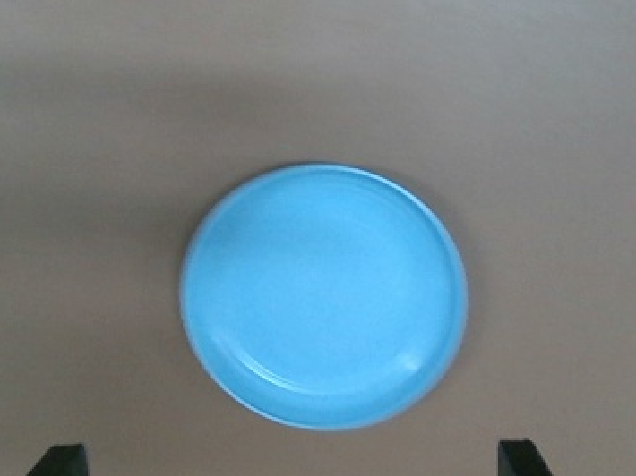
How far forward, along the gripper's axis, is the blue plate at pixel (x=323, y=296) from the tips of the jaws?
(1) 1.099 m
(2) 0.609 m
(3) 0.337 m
(3) 0.337 m
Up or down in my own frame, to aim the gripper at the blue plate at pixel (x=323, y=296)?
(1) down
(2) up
(1) down
